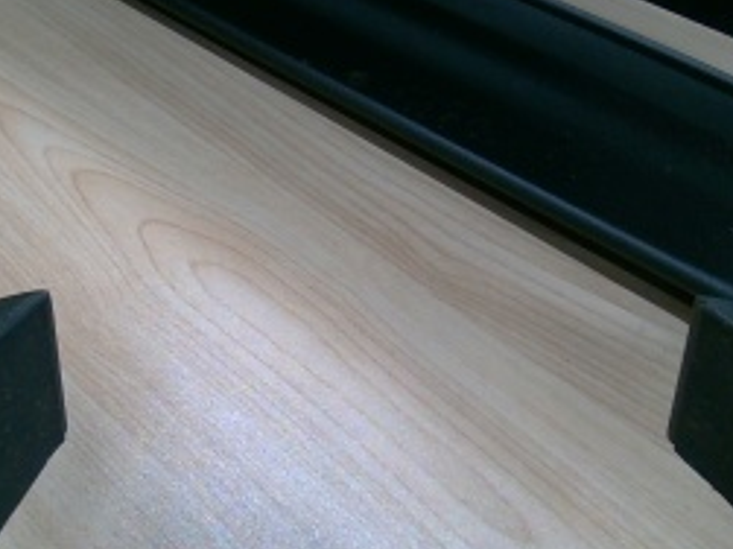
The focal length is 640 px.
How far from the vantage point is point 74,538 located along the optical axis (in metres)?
0.162

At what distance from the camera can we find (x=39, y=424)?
84 mm

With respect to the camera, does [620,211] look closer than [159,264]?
No

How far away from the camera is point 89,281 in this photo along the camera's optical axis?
0.223 metres

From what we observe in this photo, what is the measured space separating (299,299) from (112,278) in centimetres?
7.0

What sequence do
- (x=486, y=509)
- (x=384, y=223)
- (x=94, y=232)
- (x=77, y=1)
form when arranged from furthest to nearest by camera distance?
(x=77, y=1), (x=384, y=223), (x=94, y=232), (x=486, y=509)

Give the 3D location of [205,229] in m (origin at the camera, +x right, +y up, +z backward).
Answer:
(-0.066, 0.019, -0.257)

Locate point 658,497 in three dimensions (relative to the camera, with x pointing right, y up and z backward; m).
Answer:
(0.097, -0.075, -0.222)

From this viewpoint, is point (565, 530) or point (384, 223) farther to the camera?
point (384, 223)

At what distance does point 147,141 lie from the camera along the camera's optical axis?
0.288 metres

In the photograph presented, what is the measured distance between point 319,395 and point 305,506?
4.0 cm

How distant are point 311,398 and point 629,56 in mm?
353

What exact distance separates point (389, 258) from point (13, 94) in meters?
0.196

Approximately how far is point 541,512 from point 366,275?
0.354 ft

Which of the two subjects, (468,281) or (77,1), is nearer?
(468,281)

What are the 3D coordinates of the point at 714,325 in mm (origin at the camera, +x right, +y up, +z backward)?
(47, -7, -90)

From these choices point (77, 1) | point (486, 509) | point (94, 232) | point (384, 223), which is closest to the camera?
point (486, 509)

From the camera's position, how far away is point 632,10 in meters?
0.525

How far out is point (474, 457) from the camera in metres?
0.215

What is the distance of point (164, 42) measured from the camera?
1.153 ft

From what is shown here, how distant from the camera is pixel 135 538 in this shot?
167 mm

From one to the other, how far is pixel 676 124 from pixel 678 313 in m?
0.144

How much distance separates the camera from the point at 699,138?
375 mm
